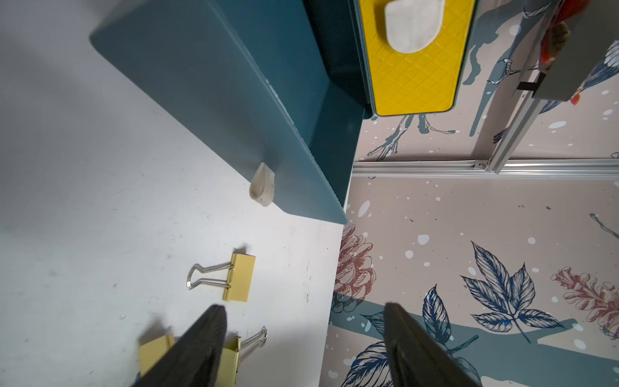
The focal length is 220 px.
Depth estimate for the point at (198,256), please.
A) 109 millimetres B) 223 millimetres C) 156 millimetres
B

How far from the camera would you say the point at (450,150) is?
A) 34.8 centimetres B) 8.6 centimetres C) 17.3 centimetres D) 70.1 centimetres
D

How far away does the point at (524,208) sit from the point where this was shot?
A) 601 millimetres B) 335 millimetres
A

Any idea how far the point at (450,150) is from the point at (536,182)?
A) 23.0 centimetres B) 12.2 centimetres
A

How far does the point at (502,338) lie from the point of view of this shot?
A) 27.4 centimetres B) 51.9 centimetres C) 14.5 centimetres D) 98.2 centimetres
B

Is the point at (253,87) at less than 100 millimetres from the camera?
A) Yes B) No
A

